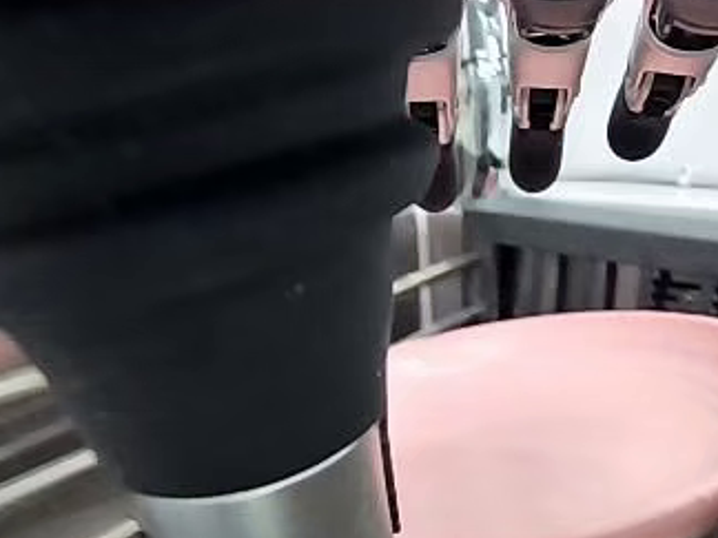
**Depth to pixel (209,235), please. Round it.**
approx. 0.05 metres

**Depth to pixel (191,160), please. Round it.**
approx. 0.05 metres

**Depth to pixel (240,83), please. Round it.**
approx. 0.05 metres

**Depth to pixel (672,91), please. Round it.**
approx. 0.16 metres

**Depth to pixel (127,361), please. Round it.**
approx. 0.05 metres

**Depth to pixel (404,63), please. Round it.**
approx. 0.06 metres

